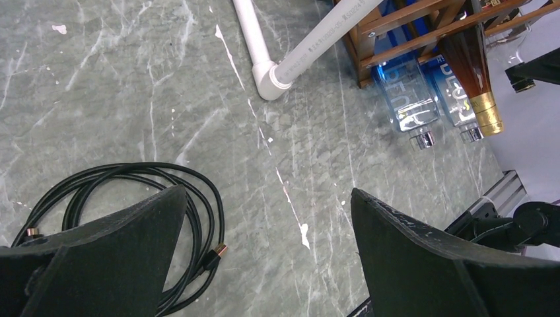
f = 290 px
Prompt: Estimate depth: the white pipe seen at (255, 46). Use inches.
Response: 15.2 inches

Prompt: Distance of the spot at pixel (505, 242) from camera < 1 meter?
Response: yes

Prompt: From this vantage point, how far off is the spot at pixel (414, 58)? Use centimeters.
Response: 43.6 centimeters

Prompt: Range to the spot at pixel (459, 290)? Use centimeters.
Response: 6.0 centimeters

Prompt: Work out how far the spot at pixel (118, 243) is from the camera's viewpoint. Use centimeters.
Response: 8.8 centimeters

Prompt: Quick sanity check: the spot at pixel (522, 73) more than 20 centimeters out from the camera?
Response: yes

